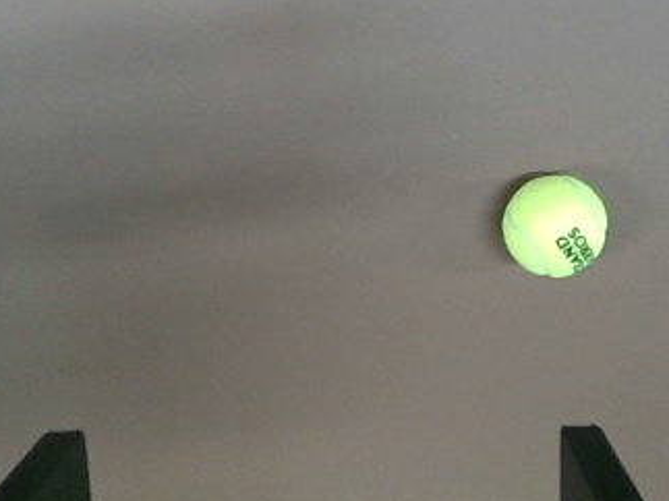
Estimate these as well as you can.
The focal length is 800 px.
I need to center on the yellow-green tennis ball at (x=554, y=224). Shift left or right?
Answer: right
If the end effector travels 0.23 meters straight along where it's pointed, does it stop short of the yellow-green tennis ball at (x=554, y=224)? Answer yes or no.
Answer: Yes
